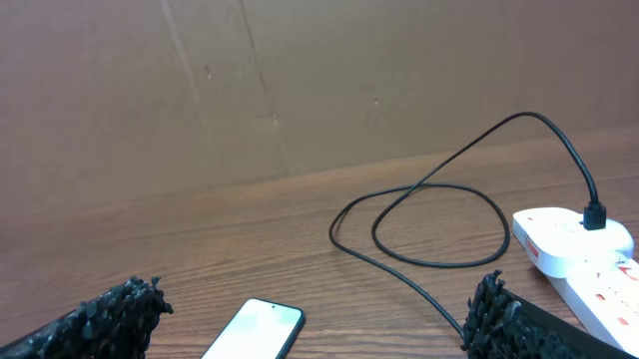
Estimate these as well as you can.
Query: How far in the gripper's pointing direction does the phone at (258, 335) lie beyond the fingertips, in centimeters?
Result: 14.9
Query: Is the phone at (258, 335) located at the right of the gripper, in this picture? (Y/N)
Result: N
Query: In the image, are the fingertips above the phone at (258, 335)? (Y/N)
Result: Y
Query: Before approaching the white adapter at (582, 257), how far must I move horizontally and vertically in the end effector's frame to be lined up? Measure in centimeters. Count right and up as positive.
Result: [21.3, -9.5]
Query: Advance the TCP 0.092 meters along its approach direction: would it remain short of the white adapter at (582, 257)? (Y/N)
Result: Y
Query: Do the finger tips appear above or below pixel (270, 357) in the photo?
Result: above
